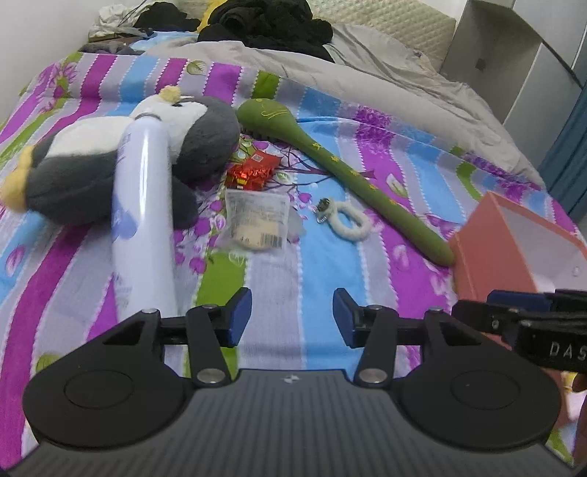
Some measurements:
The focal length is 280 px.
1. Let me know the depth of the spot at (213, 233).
That's 12.1 in.
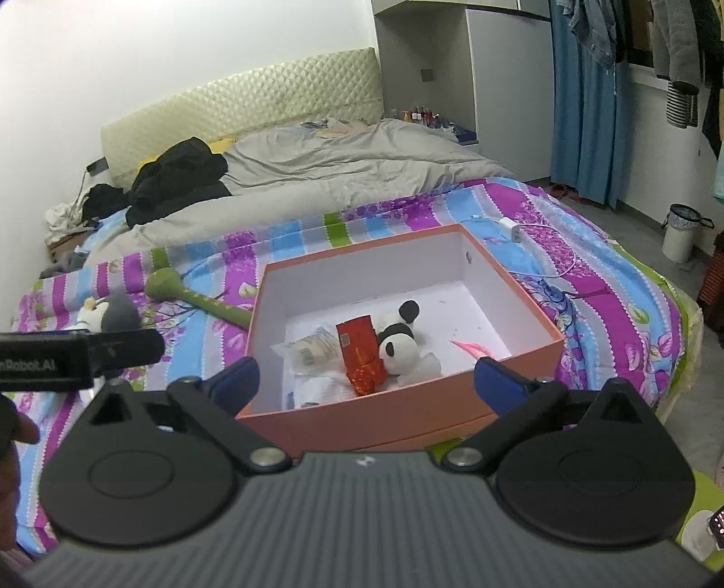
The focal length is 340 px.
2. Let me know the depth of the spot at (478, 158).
That's 41.9 in.
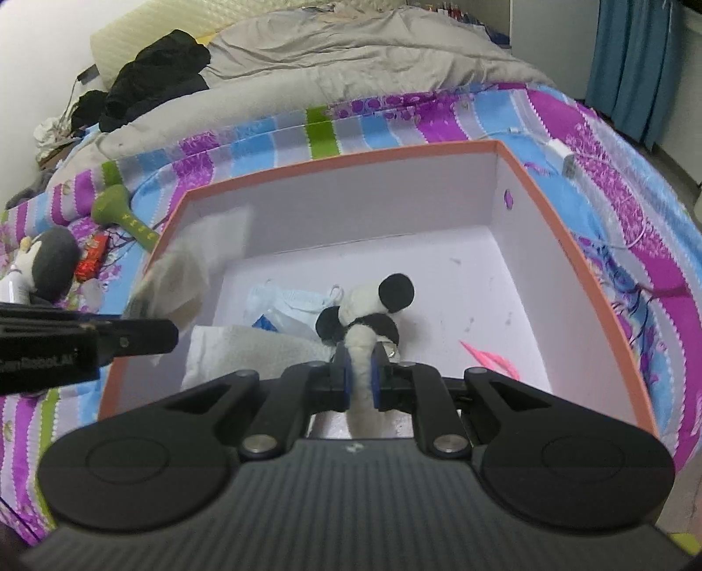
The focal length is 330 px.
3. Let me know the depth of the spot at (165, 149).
That's 21.4 in.
